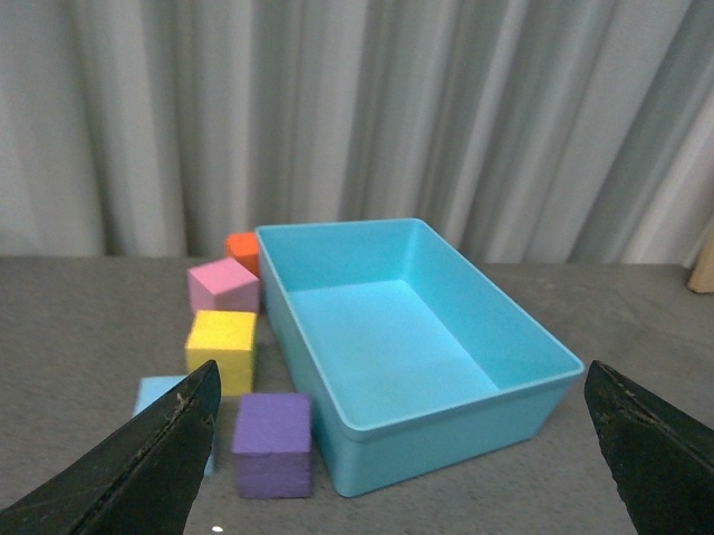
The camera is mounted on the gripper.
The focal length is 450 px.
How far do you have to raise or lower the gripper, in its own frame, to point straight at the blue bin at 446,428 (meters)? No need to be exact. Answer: Down 0.21 m
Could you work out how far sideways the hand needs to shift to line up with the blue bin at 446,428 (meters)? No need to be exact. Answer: Right 0.06 m
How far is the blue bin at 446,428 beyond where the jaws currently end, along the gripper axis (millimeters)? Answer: 161 mm
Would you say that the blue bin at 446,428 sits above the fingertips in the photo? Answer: No
